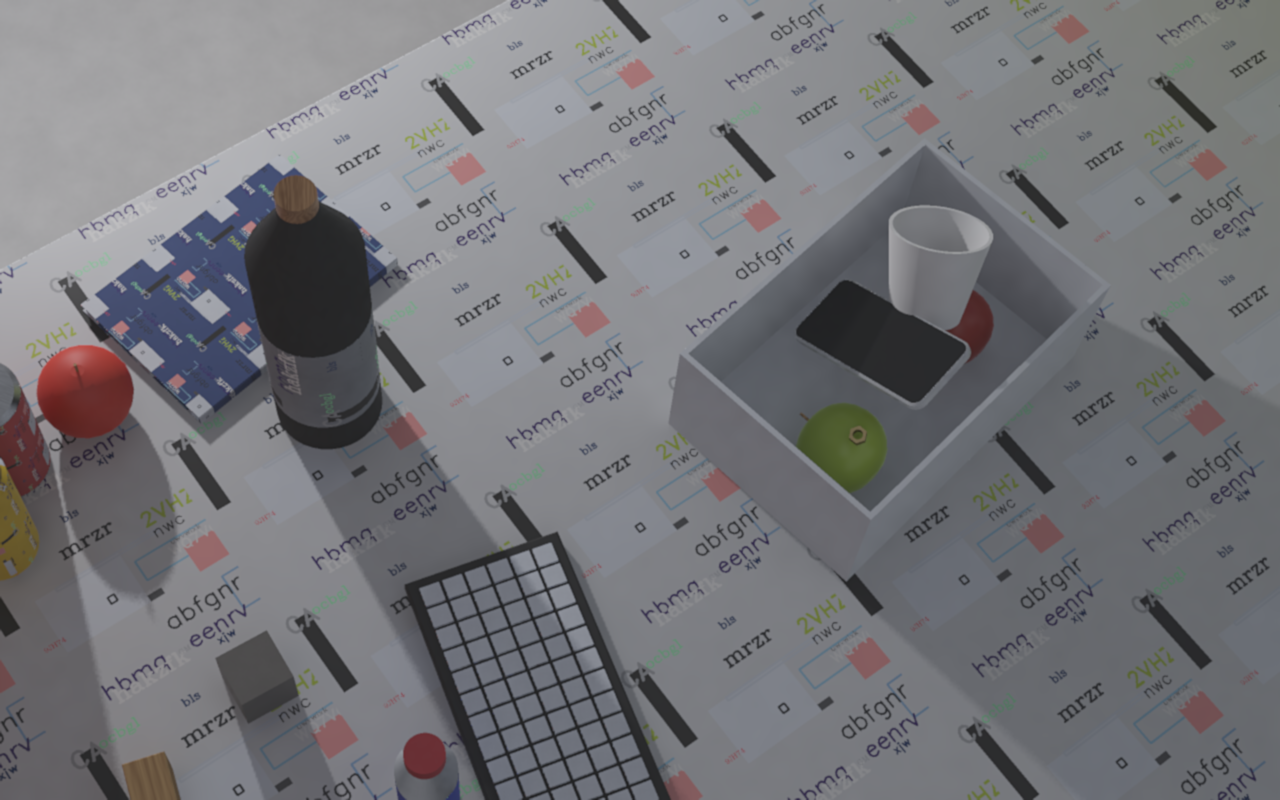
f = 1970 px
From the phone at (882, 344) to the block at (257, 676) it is 0.6 meters.
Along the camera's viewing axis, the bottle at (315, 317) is 1.4 meters out.
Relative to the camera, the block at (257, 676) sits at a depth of 1.5 meters.
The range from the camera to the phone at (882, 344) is 1.6 meters.
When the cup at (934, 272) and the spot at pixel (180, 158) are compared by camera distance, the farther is the spot at pixel (180, 158).
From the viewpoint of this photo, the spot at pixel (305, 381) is 1.5 meters away.
